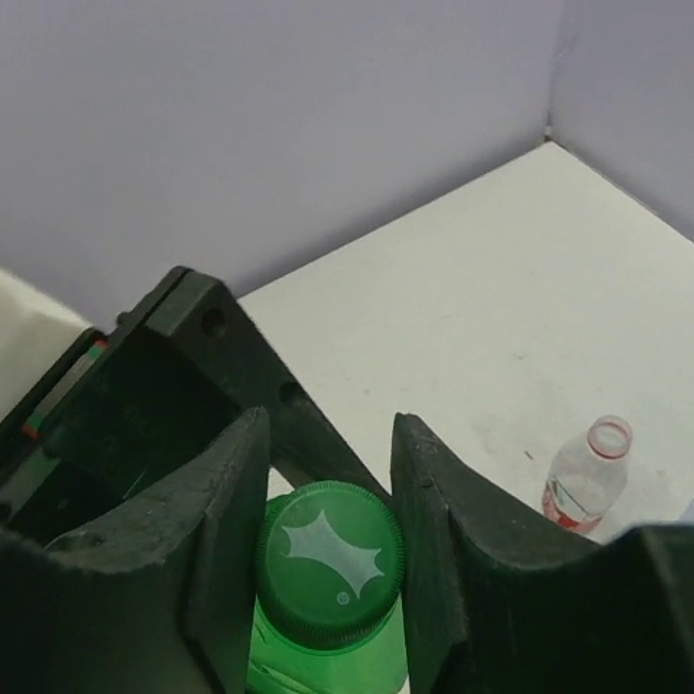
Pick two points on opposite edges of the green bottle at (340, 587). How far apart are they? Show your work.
Physical size ≈ 2.6 cm
Edges: (258, 587), (399, 587)
Size in the image = 399 - 258 = 141 px
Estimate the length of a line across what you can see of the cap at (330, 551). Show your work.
Physical size ≈ 3.0 cm
Edges: (330, 482), (330, 648)
Size in the image = 648 - 482 = 166 px
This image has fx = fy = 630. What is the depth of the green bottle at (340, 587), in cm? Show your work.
Depth = focal length * physical size / size in the image = 630 * 2.6 / 141 = 11.6 cm
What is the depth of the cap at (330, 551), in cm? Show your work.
Depth = focal length * physical size / size in the image = 630 * 3.0 / 166 = 11.4 cm
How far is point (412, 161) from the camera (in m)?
0.858
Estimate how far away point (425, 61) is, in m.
0.756
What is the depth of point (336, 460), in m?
0.186
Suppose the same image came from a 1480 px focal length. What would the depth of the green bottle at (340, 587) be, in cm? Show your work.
Depth = focal length * physical size / size in the image = 1480 * 2.6 / 141 = 27.3 cm
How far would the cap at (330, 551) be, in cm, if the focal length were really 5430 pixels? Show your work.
Depth = focal length * physical size / size in the image = 5430 * 3.0 / 166 = 98.1 cm
